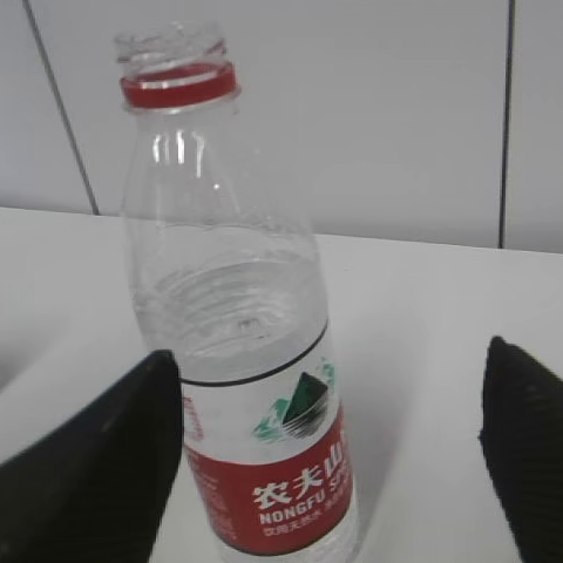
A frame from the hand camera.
the bottle at (251,388) L-R distance from jaws (centimeters; positive means left)	+2.4
axial distance tip to the bottle at (251,388) (centimeters)	4.7
